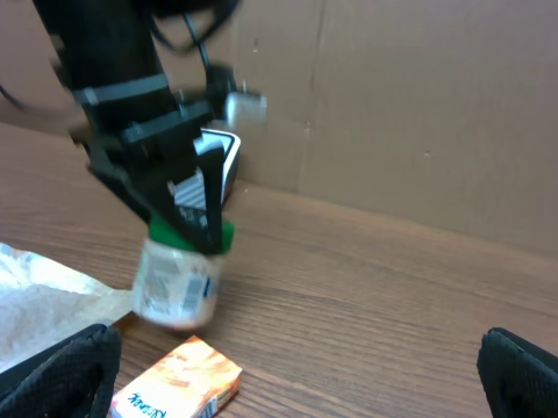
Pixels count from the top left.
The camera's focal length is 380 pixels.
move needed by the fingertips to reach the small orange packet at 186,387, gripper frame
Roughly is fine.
left: 8 centimetres, down: 15 centimetres and forward: 11 centimetres
